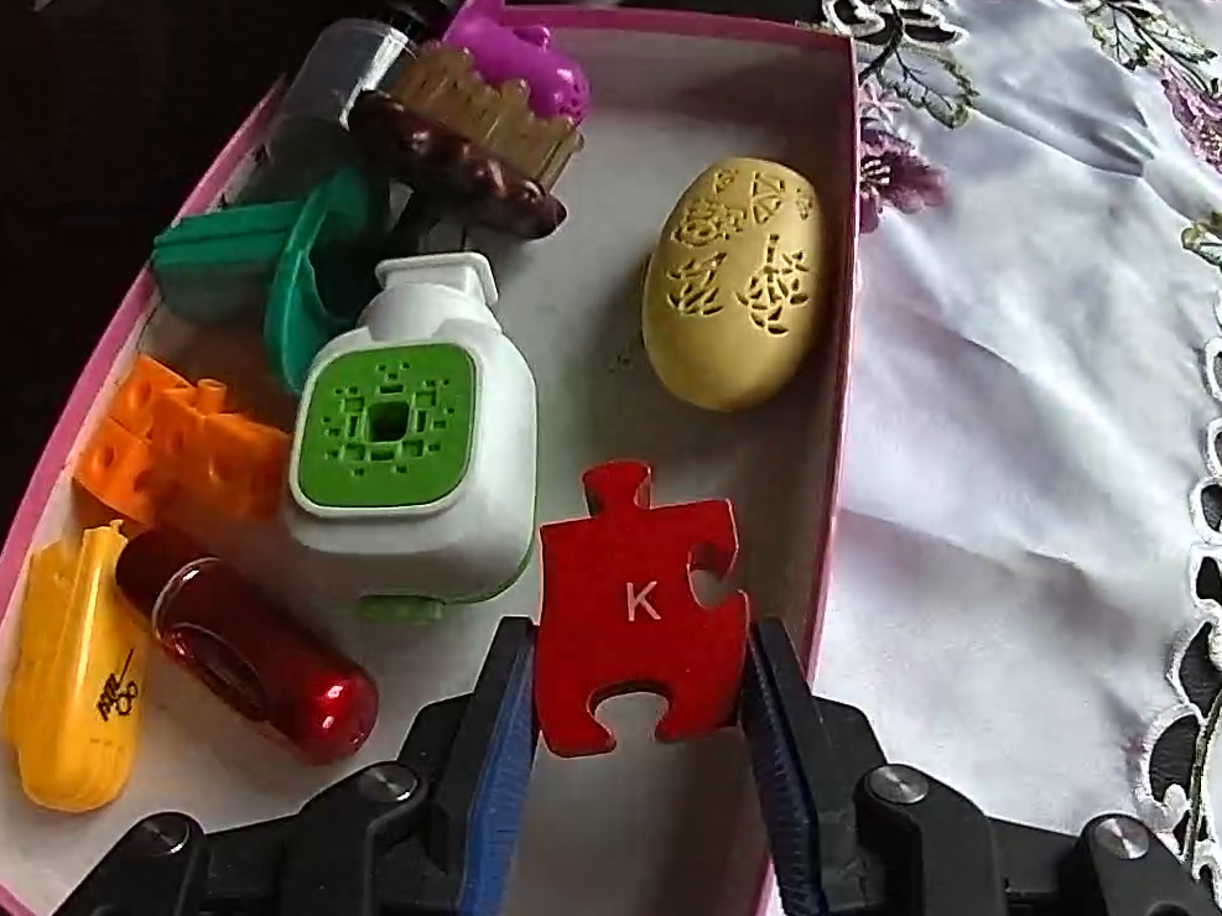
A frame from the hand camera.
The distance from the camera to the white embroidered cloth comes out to one hundred ninety-one millimetres.
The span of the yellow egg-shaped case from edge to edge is forty-three millimetres.
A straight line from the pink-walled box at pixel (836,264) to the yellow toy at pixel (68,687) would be two hundred nine millimetres long.
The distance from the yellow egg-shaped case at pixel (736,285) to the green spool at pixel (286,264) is one hundred seven millimetres.
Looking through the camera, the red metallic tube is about one hundred thirty-six millimetres away.
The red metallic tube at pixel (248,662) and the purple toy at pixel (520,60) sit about one hundred eighty-two millimetres from each other.
